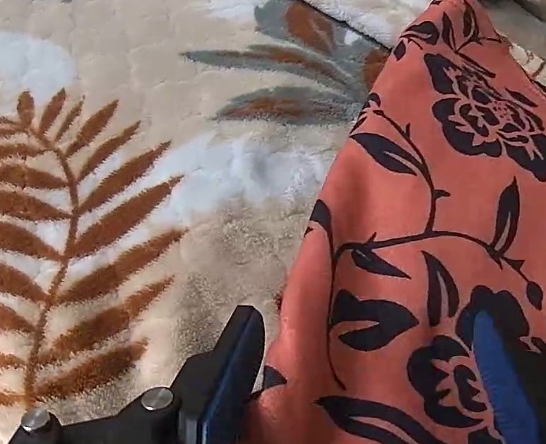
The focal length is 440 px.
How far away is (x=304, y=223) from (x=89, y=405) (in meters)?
0.11

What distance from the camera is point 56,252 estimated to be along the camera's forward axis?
15.4 cm

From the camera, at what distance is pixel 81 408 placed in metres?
0.12

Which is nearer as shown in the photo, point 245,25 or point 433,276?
point 433,276

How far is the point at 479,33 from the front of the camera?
21.6cm

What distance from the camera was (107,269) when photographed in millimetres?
154

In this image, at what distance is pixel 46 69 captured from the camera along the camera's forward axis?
0.667 ft

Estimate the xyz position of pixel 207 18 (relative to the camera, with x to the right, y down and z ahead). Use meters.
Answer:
(-0.044, -0.119, 0.237)

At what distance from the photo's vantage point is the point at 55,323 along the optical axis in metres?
0.14

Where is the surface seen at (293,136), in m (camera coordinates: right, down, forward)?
(0.009, -0.039, 0.195)

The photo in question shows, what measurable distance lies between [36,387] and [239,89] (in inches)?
6.27

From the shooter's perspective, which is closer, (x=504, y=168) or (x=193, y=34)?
(x=504, y=168)

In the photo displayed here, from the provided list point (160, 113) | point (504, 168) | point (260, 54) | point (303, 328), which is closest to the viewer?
point (303, 328)

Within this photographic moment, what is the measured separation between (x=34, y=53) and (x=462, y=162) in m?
0.23

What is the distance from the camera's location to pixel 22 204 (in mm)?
162

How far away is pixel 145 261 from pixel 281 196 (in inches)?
2.43

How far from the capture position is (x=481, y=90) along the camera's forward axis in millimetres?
184

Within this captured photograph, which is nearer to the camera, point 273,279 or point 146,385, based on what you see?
point 146,385

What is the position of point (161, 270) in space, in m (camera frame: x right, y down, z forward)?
(-0.041, 0.018, 0.155)

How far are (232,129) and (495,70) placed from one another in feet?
0.47

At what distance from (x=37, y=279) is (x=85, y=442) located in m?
0.09

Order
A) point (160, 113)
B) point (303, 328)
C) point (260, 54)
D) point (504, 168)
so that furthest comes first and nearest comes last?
point (260, 54) > point (160, 113) > point (504, 168) > point (303, 328)

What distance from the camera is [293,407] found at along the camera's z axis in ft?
0.34
